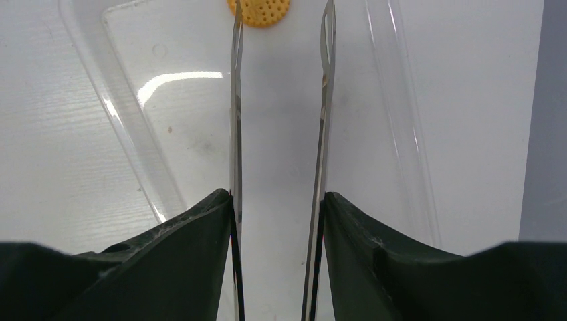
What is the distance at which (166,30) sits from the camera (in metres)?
0.220

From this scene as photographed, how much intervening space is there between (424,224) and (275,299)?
0.178 metres

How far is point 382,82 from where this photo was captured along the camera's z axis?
26.2 centimetres

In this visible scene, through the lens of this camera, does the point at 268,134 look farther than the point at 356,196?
No

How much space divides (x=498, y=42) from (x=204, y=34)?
0.273m

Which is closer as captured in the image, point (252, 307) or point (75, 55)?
point (75, 55)

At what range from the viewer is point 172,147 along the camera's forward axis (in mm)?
242

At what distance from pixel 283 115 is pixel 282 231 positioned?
111 mm

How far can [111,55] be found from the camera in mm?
217

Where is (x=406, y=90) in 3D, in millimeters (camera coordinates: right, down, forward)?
(118, -64, 269)

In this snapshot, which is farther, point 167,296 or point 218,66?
point 218,66

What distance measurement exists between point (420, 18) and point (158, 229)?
0.898ft

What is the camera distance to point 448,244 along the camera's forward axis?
322mm

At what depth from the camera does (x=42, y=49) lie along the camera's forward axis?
0.208m

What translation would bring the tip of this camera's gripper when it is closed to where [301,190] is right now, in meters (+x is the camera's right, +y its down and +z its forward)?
(0.022, 0.012, 0.124)

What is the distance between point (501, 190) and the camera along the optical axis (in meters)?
0.317

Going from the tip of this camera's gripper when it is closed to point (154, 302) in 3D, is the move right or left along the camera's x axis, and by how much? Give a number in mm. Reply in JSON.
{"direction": "left", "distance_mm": 25}

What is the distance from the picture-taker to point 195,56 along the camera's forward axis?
228 millimetres

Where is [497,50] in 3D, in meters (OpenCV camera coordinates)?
(0.209, -0.105, 0.276)

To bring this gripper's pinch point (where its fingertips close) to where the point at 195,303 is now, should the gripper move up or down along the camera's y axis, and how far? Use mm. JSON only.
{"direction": "down", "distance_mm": 26}

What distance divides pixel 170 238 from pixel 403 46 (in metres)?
0.258

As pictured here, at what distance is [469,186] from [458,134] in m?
0.062

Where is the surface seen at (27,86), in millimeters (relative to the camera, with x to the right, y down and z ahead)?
(-189, -54, 212)

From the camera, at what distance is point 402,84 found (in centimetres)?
26.6

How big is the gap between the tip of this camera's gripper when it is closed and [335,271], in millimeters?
50

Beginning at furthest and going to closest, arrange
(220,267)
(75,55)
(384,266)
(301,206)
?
(301,206) → (75,55) → (220,267) → (384,266)

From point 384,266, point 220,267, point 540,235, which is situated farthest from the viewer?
point 540,235
